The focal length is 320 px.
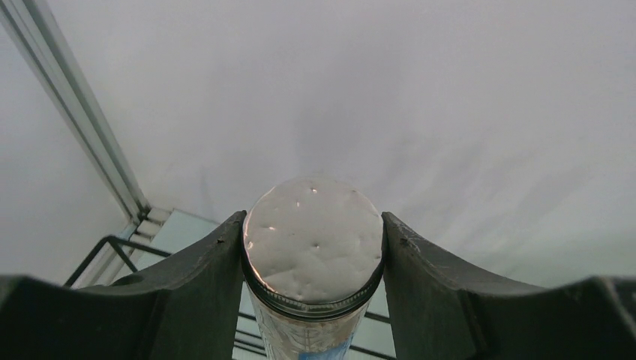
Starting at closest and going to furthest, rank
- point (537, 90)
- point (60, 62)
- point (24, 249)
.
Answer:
point (537, 90) → point (60, 62) → point (24, 249)

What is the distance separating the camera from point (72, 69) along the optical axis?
14.15 inches

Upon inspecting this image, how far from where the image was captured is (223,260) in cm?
10.7

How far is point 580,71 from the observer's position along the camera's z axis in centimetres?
23.0

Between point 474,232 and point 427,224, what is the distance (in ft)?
0.18

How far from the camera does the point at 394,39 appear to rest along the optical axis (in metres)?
0.25

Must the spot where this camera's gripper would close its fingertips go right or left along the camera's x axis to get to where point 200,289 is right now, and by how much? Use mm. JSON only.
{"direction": "left", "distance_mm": 31}

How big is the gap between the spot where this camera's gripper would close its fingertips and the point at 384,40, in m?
0.17

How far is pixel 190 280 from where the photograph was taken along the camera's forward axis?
0.08 meters

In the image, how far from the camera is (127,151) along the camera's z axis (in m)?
0.47

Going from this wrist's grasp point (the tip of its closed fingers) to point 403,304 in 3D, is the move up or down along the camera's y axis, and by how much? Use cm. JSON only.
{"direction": "down", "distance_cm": 2.4}

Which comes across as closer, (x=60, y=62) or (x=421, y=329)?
(x=421, y=329)

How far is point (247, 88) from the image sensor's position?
0.32 m

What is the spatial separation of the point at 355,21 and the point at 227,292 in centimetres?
21.8

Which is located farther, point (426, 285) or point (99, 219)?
point (99, 219)

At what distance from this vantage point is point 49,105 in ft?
1.21

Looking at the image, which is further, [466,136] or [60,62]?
[60,62]

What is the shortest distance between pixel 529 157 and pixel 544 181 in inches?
1.44

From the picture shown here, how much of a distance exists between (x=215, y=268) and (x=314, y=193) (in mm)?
53

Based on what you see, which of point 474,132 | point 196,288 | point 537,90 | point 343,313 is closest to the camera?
point 196,288

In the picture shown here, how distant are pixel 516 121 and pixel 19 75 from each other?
0.48 metres

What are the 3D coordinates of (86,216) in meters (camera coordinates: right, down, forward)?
(-0.348, 0.053, 0.476)

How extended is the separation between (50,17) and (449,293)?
1.404 feet

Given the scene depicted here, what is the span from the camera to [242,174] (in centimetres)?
43.1

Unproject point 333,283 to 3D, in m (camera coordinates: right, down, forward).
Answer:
(0.005, 0.037, 0.115)

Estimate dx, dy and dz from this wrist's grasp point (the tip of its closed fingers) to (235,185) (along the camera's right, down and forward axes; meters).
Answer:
(-0.118, -0.012, 0.307)

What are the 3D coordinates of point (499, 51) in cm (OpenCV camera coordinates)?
(13.1, -9.4, 23.4)
